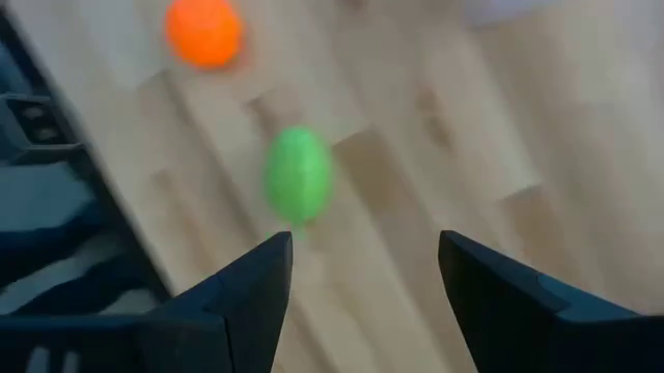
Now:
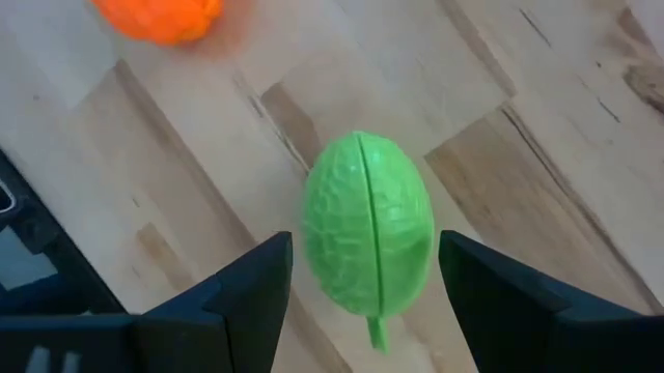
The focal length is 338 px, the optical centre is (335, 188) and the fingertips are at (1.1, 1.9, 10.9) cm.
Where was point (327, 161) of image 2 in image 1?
[281, 138]
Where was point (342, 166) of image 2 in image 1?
[287, 142]
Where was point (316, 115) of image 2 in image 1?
[278, 117]
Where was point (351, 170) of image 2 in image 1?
[291, 144]
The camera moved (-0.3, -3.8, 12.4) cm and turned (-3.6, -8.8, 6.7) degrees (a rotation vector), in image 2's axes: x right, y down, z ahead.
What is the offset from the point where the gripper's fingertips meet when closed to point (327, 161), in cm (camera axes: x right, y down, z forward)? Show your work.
In image 1: (281, 138)
Lens distortion: too large to triangulate
Depth: about 11.4 cm
Right of the camera = (x - centre x) * depth / focal length = (327 - 335) * 11.4 / 338 = -0.3 cm
Down from the camera = (y - centre y) * depth / focal length = (161 - 188) * 11.4 / 338 = -0.9 cm
From the fingertips = (right, down, depth) - fingertips = (-0.3, -0.9, 11.4) - (1.1, 1.9, 10.9) = (-1.4, -2.8, 0.5) cm
Between the fingers? no
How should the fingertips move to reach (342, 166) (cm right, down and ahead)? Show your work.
In image 1: (287, 142)
Lens distortion: small
With the camera's turn undone = (287, 142) rotated by (3.6, 8.8, -6.7) degrees = (333, 124)
Disparity in y = 124 - 166 = -42 px
Pixels from centre = 124 - 188 = -64 px
Depth = (focal length * move down - pixels from centre * move ahead) / disparity = (338 * (-3.8) - (-64) * 12.4) / (-42) = (-1284.4 - (-793.6)) / (-42) = -490.8 / (-42) = 11.7 cm
Right of the camera = (x - centre x) * depth / focal length = (342 - 335) * 11.7 / 338 = 0.2 cm
Down from the camera = (y - centre y) * depth / focal length = (166 - 188) * 11.7 / 338 = -0.8 cm
From the fingertips = (right, down, depth) - fingertips = (0.2, -0.8, 11.7) - (1.1, 1.9, 10.9) = (-0.9, -2.7, 0.8) cm
Between the fingers? no
